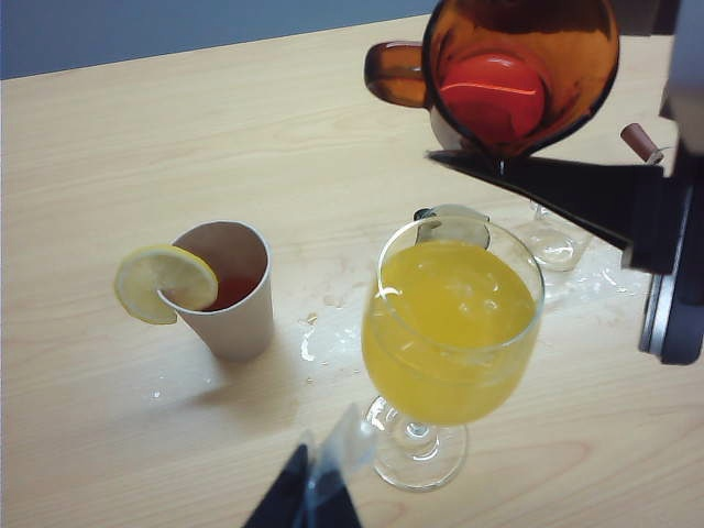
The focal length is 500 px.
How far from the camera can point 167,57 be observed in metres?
0.63

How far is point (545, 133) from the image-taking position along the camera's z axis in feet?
0.52

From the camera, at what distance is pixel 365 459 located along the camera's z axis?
34.4cm

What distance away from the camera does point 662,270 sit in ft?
0.49

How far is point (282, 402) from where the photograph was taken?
1.217 feet

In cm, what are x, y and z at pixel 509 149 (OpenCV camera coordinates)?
(4.9, -3.8, 16.4)

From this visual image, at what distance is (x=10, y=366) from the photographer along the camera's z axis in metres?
0.39

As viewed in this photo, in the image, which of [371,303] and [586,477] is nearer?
[371,303]

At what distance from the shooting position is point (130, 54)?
2.045ft

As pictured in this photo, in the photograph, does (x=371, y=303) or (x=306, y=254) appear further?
(x=306, y=254)

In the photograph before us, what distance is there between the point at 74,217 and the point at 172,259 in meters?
0.23

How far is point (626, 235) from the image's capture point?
0.487 feet

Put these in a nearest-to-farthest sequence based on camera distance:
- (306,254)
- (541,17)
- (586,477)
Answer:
1. (541,17)
2. (586,477)
3. (306,254)

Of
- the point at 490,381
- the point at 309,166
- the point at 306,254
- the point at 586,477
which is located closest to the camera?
the point at 490,381

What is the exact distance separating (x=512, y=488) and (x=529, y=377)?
0.08 metres

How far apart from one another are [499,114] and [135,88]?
21.46 inches

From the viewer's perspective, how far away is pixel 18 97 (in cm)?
58.3

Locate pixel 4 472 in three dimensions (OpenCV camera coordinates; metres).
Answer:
(-0.246, 0.143, 0.342)

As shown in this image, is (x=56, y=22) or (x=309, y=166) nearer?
(x=309, y=166)

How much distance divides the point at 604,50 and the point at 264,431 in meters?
0.31

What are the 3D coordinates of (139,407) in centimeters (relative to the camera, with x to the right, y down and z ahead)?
(-16.3, 10.5, 36.9)

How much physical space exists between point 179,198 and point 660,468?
45.7 centimetres

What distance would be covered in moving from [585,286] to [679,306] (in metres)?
0.28
